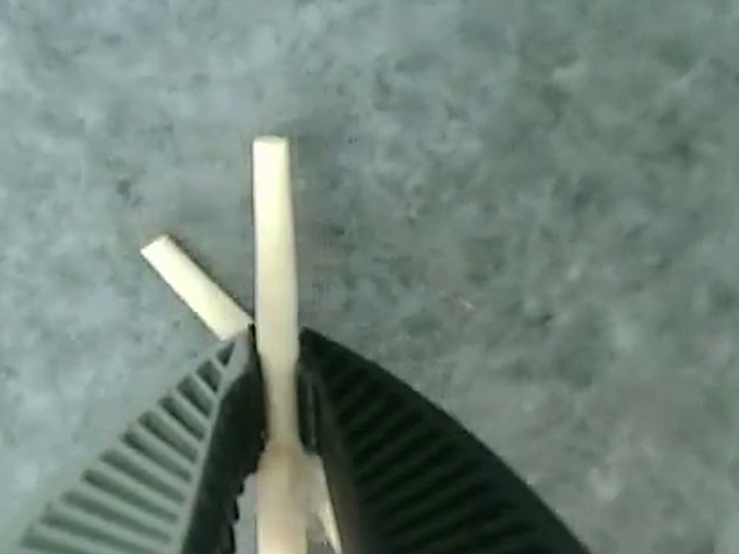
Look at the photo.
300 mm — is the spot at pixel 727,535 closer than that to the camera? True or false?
True.

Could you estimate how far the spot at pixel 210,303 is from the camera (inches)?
~5.3 in.

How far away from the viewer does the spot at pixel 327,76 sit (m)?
~0.126 m.

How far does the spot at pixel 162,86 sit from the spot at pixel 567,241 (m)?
~0.071 m.

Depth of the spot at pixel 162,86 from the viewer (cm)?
~12.4 cm.

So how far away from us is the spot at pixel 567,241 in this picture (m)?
~0.139 m.

